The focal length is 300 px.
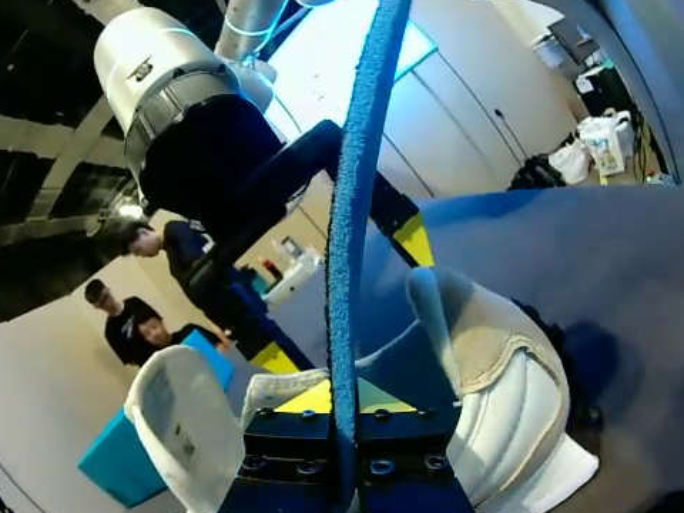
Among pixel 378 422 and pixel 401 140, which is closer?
pixel 378 422

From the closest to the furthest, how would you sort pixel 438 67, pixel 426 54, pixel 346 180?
pixel 346 180 < pixel 426 54 < pixel 438 67

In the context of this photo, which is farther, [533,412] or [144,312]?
[144,312]

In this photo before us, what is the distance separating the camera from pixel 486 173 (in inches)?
81.90

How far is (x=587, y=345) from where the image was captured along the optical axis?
0.13m

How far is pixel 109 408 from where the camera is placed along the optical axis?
4.911ft

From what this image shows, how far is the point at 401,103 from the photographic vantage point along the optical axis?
1954 mm

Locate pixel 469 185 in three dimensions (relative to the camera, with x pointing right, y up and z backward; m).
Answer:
(0.969, 0.543, -2.114)

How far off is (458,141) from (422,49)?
3.108 ft

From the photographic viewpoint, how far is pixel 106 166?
395.9 cm

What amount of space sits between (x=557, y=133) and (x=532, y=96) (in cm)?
39.3

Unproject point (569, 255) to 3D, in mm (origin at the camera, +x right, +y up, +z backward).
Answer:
(196, 2, -207)

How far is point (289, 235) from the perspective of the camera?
2.22 m

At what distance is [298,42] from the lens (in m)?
1.41

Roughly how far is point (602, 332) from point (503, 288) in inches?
4.69

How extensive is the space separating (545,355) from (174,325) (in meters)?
2.84

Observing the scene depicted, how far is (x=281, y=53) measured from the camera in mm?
1479

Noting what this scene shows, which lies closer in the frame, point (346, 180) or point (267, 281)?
point (346, 180)

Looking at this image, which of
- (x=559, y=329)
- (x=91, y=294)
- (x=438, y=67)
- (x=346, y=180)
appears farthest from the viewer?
(x=438, y=67)

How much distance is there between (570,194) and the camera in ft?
0.88

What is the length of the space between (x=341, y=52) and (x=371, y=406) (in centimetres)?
174.3

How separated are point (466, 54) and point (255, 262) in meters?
2.31

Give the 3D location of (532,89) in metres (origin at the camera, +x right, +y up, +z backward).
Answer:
(1.570, 1.411, -1.853)
